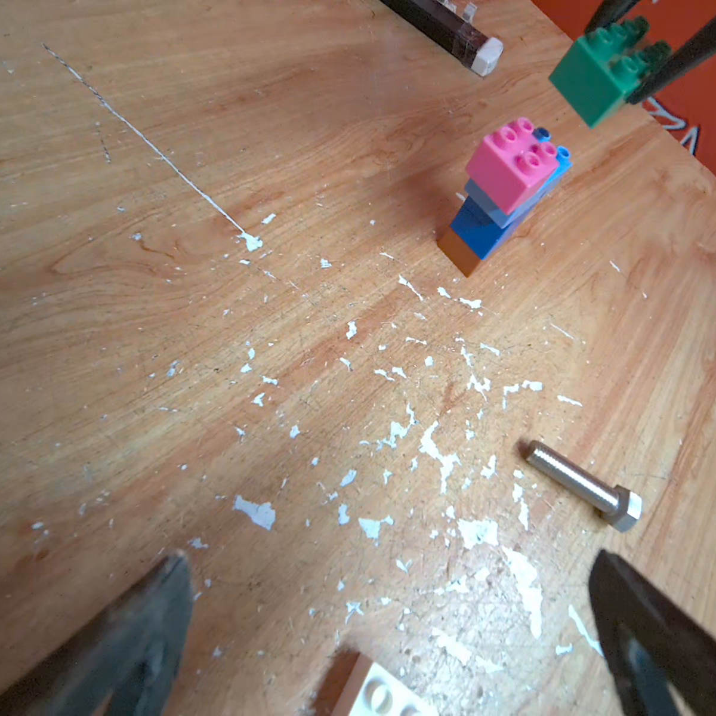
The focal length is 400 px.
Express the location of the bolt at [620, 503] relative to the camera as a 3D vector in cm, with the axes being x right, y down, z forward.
13.1, 8.2, 22.4

